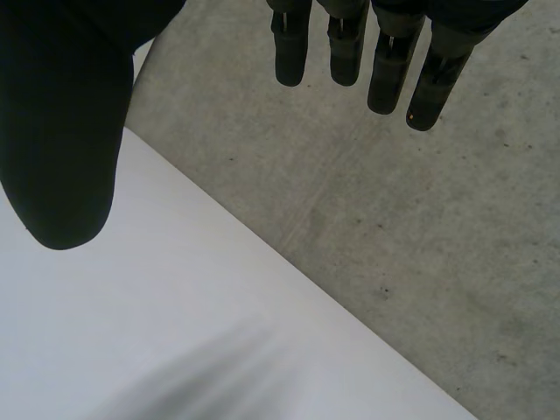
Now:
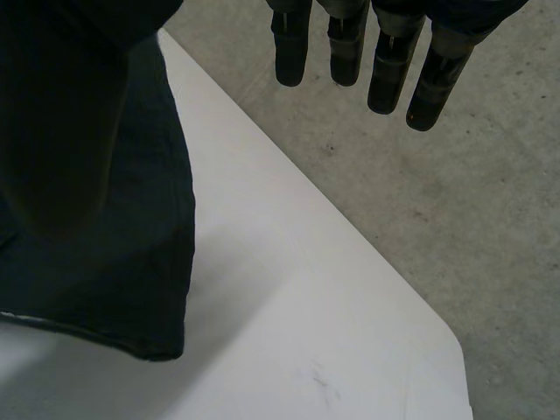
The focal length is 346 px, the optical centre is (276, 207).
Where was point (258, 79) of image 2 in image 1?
[298, 227]
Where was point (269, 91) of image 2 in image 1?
[311, 238]
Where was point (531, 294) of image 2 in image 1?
out of view
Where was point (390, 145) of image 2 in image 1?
[451, 282]
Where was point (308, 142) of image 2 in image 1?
[359, 285]
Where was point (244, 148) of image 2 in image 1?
[297, 305]
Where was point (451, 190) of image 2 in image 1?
[535, 327]
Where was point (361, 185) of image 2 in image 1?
[427, 328]
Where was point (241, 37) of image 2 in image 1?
[278, 190]
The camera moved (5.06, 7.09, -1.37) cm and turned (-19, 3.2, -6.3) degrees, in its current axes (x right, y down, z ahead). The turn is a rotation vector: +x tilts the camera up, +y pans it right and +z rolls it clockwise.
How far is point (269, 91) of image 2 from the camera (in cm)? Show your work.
Match in image 1: (311, 238)
Lens distortion: small
With the camera's turn undone = (311, 238) rotated by (19, -3.2, 6.3) degrees = (295, 125)
Disparity in y = 125 - 91 = 34 px
Pixels from centre = 125 - 207 = -82 px
Depth = (focal length × move down - pixels from centre × move ahead) / disparity = (346 × 7.09 - (-82) × (-1.37)) / 34 = (2453.14 - 112.34) / 34 = 2340.8 / 34 = 68.8 cm
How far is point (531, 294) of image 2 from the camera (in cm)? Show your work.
Match in image 1: out of view, so can't triangulate
Depth ≈ 59.7 cm
